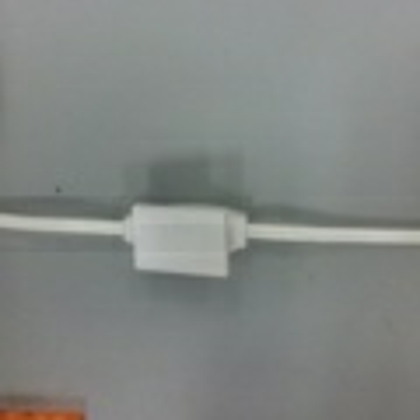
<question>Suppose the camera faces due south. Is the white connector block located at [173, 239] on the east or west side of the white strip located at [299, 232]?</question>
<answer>East.</answer>
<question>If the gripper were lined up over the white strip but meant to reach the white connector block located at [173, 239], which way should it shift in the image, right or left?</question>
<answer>Left.</answer>
